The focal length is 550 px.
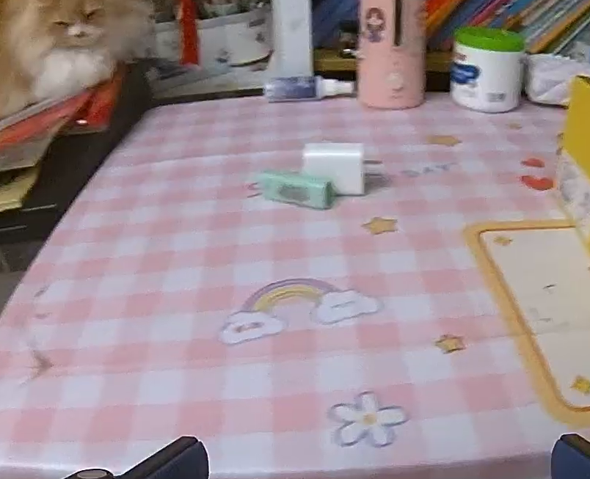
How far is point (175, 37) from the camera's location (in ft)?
3.034

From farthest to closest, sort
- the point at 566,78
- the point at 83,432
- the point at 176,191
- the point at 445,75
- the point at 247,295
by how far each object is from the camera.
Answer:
the point at 445,75 > the point at 566,78 > the point at 176,191 > the point at 247,295 > the point at 83,432

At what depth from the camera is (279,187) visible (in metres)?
0.493

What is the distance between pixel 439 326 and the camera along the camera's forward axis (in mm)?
344

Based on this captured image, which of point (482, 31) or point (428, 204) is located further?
point (482, 31)

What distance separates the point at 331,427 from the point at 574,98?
353 millimetres

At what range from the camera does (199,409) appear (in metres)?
0.301

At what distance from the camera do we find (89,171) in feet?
1.956

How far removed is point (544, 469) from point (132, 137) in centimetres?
61.4

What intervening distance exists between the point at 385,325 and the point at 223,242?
164mm

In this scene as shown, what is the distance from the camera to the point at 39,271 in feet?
1.455

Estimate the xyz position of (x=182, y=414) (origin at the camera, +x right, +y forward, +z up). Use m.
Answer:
(-0.067, 0.300, -0.098)

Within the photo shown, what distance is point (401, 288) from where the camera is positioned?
1.249 ft

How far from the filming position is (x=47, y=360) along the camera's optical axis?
346mm

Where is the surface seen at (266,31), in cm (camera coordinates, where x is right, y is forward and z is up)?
(-5.9, 90.3, 35.8)

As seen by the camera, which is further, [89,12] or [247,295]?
[89,12]

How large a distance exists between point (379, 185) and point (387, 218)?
6.1 cm

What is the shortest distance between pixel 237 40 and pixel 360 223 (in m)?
0.583

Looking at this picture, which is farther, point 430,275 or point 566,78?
point 566,78

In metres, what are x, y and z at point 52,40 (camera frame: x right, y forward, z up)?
(-0.313, 0.620, 0.257)

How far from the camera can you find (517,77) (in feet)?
2.194

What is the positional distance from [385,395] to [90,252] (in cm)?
29.2

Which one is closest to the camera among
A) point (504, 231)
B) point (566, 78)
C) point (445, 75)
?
point (504, 231)
